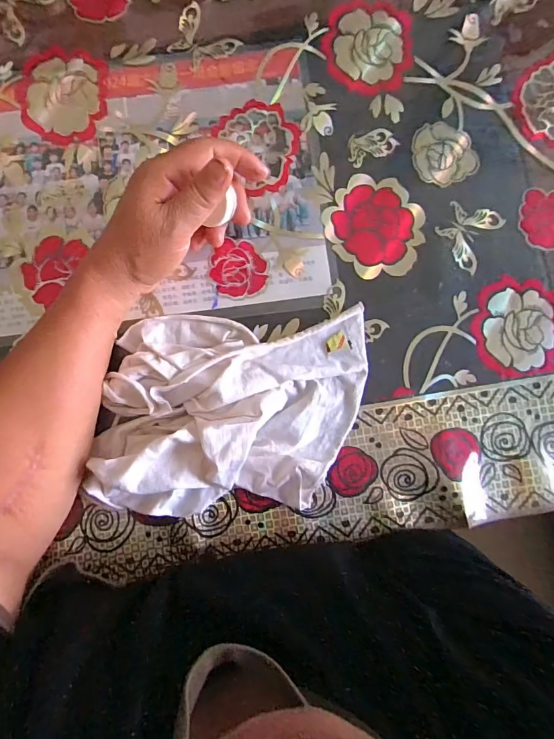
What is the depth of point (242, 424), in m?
0.260
